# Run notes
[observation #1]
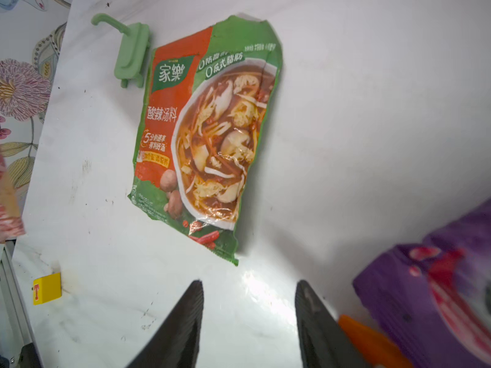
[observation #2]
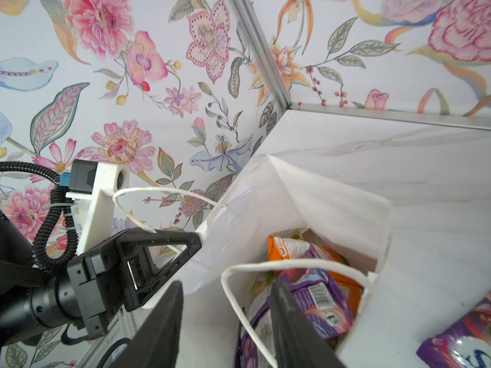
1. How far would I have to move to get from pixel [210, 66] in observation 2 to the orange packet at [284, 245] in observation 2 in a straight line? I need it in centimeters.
46.8 cm
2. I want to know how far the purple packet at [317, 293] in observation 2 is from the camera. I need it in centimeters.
23.8 cm
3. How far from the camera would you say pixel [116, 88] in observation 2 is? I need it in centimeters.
41.5 cm
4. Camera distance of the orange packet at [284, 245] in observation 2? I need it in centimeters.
31.1 cm
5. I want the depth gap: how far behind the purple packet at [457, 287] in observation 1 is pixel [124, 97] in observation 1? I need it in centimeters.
14.8 cm
